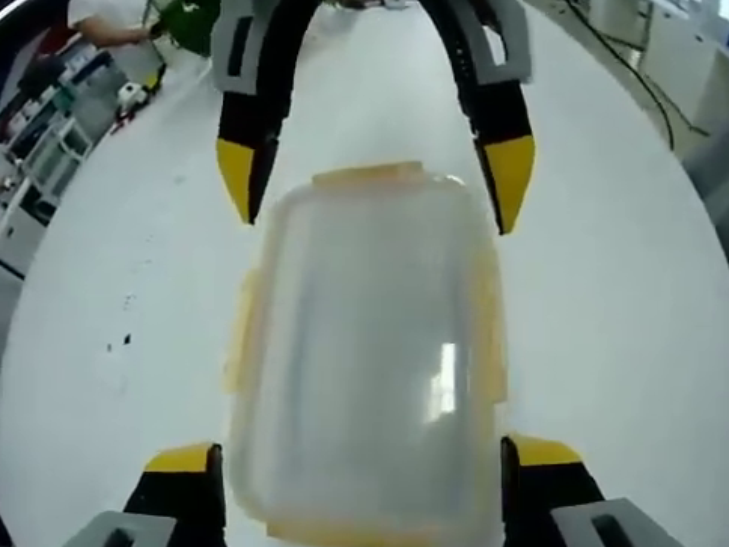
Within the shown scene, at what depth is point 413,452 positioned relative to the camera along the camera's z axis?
15.9cm

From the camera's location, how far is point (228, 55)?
0.102m

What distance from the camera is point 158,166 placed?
393mm

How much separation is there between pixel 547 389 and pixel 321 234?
0.194m

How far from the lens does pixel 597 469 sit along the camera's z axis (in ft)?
0.413

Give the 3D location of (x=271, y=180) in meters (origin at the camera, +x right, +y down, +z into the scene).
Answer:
(-0.091, -0.093, 0.297)

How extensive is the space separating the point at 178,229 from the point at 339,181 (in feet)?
0.599

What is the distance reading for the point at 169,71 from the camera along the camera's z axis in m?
0.606

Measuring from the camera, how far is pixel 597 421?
14.1cm

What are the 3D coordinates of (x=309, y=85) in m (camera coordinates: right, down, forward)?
(-0.076, -0.265, 0.388)

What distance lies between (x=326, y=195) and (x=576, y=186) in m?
0.216

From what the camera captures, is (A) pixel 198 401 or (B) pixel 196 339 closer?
(A) pixel 198 401

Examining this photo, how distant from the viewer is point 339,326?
8.14 inches

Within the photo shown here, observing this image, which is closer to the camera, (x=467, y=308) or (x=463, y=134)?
(x=467, y=308)

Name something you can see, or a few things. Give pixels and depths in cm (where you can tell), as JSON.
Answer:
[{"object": "clear plastic food container", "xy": [366, 363]}, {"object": "white table", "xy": [625, 311], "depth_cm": 16.6}, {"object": "potted plant", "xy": [189, 2]}]

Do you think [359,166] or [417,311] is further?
[359,166]

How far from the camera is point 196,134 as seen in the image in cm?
40.4

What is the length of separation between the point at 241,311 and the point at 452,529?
0.685ft
